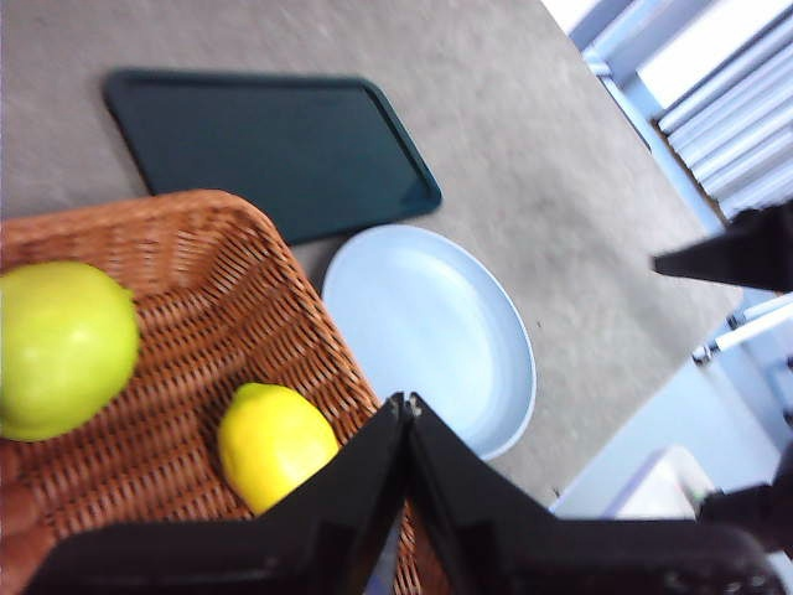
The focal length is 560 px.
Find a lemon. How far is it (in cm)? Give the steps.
Pixel: (276, 443)
Endpoints: (223, 472), (311, 403)
Size in the image = √((311 − 223)² + (472 − 403)²) = 112 px
Real size ≈ 5.6 cm
Depth = focal length × real size ÷ size in the image = 560 × 5.6 ÷ 112 = 28.0 cm
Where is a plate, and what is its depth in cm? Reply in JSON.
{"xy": [429, 336], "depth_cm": 46.9}
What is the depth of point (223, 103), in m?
0.462
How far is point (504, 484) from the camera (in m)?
0.088
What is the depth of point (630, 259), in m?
0.730
